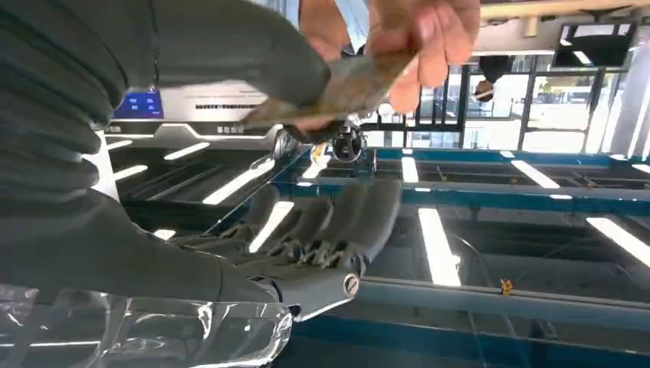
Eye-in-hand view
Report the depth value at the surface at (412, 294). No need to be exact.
227cm.

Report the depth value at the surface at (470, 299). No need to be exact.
221cm.

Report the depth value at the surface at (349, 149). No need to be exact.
208cm.

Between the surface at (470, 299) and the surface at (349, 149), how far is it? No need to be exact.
The distance is about 129cm.

